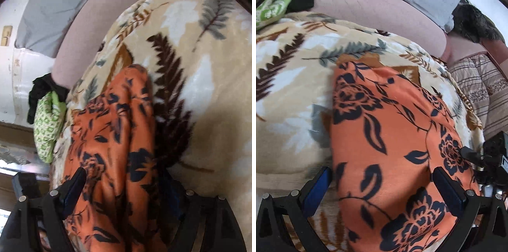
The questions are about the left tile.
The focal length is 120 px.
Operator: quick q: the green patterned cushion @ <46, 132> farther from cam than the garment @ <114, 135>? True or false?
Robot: True.
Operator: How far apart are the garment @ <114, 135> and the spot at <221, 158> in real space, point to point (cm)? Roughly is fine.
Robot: The distance from the garment @ <114, 135> to the spot at <221, 158> is 9 cm.
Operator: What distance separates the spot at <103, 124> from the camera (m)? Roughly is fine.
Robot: The range from the camera to the spot at <103, 124> is 0.14 m.
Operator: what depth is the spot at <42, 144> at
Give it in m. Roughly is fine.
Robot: Along the camera's viewing axis, the spot at <42, 144> is 0.61 m out.
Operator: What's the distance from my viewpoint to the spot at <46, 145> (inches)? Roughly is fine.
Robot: The distance from the camera to the spot at <46, 145> is 25 in.
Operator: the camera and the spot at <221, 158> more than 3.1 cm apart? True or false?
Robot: True.
